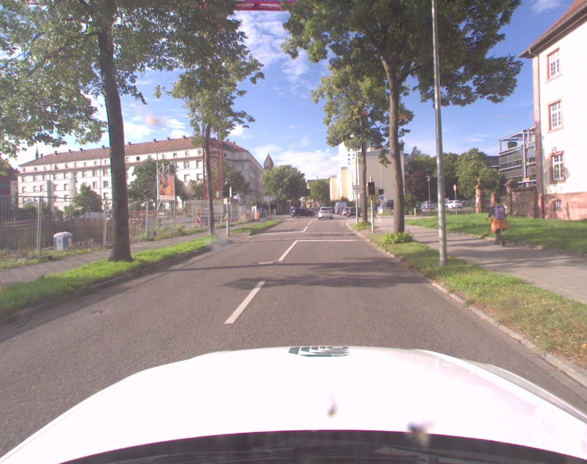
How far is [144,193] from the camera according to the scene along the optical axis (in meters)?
60.0

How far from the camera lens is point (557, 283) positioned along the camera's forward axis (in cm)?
633

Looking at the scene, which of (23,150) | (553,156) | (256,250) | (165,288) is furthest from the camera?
(553,156)

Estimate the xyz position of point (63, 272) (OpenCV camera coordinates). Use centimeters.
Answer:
(-590, 100, 996)

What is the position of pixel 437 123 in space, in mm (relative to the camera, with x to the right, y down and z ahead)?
(3484, -2554, 8467)

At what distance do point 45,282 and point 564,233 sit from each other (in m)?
15.6

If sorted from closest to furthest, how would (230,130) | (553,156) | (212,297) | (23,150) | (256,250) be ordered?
1. (212,297)
2. (23,150)
3. (256,250)
4. (230,130)
5. (553,156)

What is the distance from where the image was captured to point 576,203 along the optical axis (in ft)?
68.2

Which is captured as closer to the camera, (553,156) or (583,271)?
(583,271)

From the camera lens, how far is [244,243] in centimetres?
1872

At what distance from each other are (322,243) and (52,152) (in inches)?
422

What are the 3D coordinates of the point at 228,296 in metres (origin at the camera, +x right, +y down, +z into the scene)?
(-1.16, 1.15, 6.91)

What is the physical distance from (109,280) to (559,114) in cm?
2632

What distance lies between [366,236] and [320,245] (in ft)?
17.5

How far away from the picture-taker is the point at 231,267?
35.3 ft

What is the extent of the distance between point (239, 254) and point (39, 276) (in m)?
6.09

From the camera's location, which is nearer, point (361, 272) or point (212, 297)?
point (212, 297)

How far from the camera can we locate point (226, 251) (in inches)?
600

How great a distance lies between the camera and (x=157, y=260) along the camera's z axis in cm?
1135

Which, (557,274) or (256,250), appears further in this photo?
(256,250)

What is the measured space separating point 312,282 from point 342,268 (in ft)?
6.73

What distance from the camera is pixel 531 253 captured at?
32.3 ft

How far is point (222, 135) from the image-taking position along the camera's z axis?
58.3 ft
